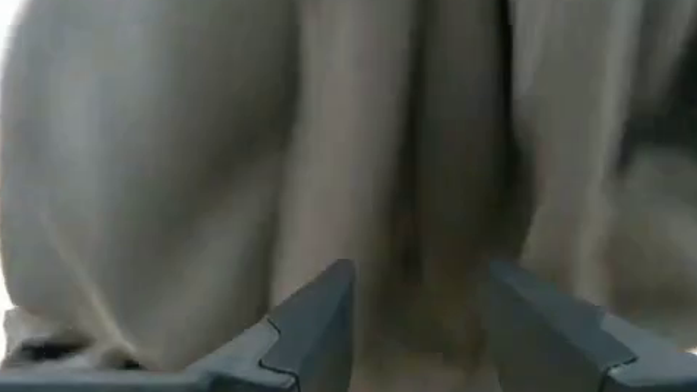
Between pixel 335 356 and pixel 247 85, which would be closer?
pixel 335 356

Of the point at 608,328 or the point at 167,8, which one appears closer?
the point at 608,328

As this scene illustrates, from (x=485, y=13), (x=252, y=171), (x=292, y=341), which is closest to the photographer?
(x=292, y=341)

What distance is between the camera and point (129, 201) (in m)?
0.153

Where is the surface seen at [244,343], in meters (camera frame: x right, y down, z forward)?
(-0.014, 0.020, 0.066)

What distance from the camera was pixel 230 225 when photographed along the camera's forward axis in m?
0.154

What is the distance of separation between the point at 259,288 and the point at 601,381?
0.117 metres

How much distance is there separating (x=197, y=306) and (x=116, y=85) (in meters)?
0.074

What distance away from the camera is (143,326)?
0.537ft

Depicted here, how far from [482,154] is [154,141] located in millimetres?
97

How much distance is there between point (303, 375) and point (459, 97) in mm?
85

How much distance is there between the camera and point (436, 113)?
124mm

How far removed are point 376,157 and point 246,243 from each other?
54mm

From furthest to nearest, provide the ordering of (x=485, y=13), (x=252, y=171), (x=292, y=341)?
(x=252, y=171)
(x=485, y=13)
(x=292, y=341)

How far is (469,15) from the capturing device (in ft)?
0.372

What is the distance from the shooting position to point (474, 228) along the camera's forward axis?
13.6 centimetres

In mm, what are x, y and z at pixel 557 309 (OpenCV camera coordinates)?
(34, 19, 75)

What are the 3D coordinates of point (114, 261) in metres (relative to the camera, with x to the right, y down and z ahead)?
(-0.076, 0.021, 0.158)

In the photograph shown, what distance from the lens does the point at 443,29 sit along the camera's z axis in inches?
4.58

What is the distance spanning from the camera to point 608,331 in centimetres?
6.7

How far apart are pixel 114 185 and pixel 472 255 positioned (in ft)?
0.371

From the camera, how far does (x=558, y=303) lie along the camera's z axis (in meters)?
0.078

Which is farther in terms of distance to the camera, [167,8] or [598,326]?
[167,8]
